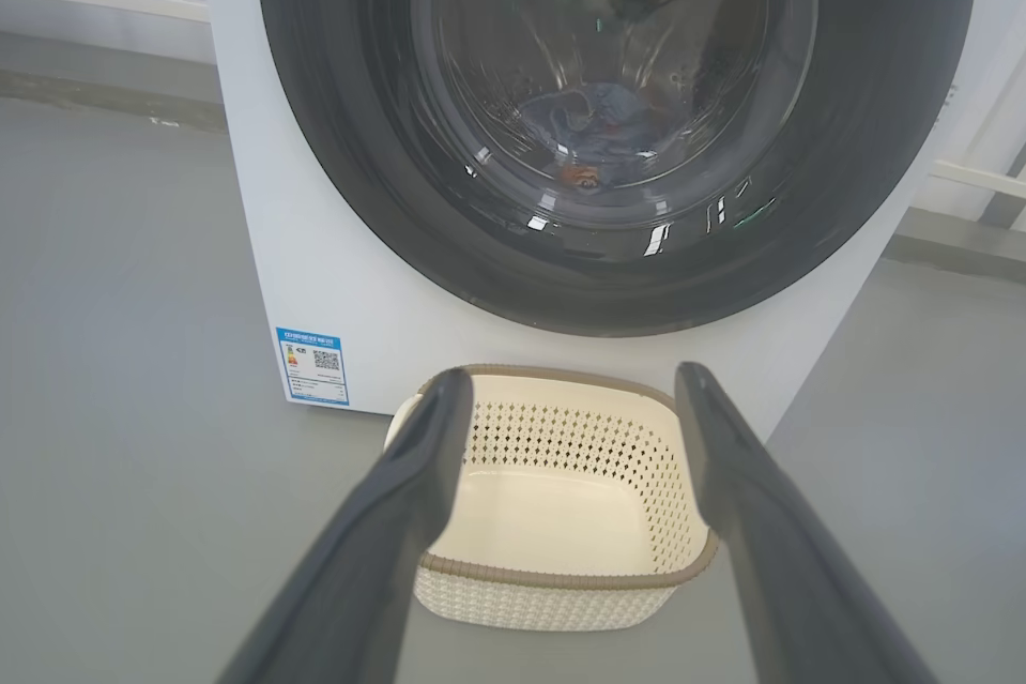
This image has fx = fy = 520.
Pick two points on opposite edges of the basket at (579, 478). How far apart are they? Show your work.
Actual size ≈ 23.0 cm
Endpoints: (555, 631), (596, 377)
Apparent size = √((596 - 555)² + (631 - 377)²) = 257 px
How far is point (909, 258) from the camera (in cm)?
135.9
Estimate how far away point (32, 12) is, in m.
1.01
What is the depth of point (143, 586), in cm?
42.4
